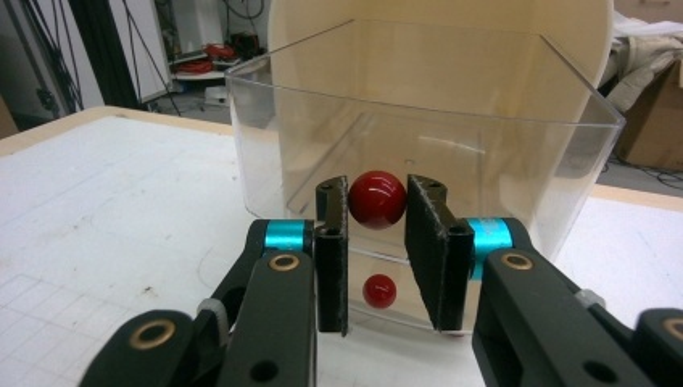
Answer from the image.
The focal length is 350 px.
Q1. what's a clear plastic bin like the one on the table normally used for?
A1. storing or holding things

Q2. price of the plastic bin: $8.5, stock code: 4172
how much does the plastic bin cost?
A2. the plastic bin costs $8.5.

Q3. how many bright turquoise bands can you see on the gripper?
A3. there are two turquoise bands.

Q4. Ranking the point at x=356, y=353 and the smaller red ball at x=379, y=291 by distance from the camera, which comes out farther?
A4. The point at x=356, y=353

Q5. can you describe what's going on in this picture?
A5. a black robot gripper has a shiny red ball between its jaws, in front of a clear plastic bin on a white tabletop. a smaller-looking red ball shape shows up just below it, which might be a reflection. there's some clutter in the background, including a cardboard box on the right.

